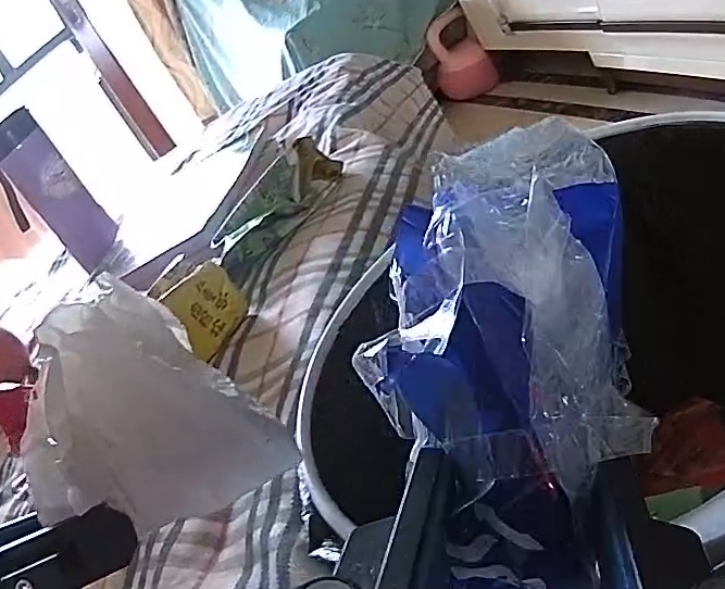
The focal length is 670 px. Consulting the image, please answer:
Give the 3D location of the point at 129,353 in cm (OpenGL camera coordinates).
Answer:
(-6.2, -1.5, -17.0)

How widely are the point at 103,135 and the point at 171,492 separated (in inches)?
157.80

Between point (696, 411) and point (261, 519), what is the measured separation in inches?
8.01

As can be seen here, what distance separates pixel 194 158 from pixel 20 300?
1.089 ft

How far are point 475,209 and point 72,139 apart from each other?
408.9 centimetres

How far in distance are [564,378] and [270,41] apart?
184.5 centimetres

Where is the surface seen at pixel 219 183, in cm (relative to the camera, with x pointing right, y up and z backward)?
(-12.3, 9.2, -55.3)

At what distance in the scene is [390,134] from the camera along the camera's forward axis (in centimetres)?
56.1

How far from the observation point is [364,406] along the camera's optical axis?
249mm

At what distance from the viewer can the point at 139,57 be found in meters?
2.487

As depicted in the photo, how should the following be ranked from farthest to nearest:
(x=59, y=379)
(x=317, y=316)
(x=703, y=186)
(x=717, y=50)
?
(x=717, y=50) → (x=317, y=316) → (x=703, y=186) → (x=59, y=379)

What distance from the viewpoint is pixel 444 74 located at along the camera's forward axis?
180.3cm

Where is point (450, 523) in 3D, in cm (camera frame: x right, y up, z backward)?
(1.4, -3.9, -10.9)

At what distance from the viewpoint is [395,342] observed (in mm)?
120

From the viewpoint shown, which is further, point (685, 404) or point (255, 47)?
point (255, 47)

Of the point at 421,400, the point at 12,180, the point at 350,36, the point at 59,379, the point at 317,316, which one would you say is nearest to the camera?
the point at 421,400

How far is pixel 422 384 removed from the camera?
11.2 centimetres

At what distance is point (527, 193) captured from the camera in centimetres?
12.8

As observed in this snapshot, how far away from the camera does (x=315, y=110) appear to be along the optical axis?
0.597 meters

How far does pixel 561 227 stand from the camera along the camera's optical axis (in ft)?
0.395

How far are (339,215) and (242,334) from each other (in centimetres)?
9.8

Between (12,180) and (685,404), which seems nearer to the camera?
(685,404)

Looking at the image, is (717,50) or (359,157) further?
(717,50)
